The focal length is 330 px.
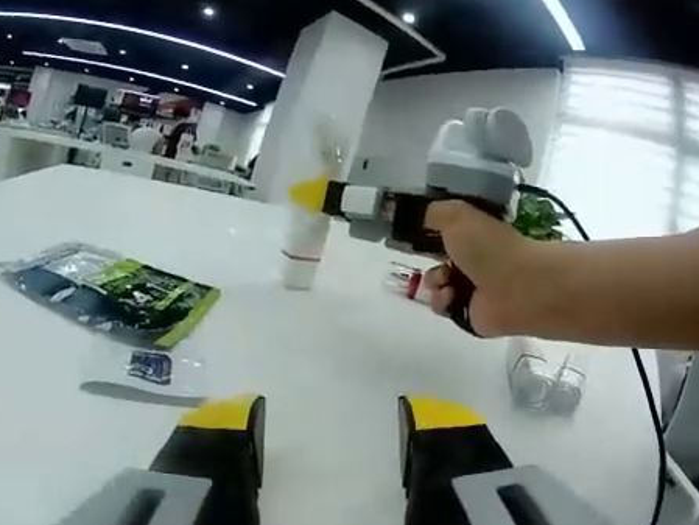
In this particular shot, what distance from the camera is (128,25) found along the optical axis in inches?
120.73

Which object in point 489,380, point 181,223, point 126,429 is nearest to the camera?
point 126,429

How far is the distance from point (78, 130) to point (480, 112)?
18.934 ft

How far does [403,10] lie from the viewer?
2389mm

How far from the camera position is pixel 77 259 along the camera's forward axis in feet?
0.648

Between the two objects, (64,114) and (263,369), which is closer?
(263,369)

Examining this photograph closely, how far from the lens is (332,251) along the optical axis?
59.1cm

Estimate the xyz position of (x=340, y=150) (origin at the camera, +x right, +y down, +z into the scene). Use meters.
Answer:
(-0.008, -0.105, 0.298)

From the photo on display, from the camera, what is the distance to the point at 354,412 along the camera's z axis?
163 millimetres

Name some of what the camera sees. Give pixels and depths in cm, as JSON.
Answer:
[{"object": "green sachet", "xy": [111, 285], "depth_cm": 18.6}]

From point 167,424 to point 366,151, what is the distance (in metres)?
4.104

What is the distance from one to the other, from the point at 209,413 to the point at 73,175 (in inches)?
29.82

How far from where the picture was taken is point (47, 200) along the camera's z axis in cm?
30.1

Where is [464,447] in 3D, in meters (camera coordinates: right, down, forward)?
(0.032, 0.051, 0.076)

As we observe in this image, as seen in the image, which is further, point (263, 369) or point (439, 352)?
point (439, 352)

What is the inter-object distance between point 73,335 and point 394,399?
18.6cm

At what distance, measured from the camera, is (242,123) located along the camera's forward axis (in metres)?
5.109

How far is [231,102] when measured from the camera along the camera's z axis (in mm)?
5047
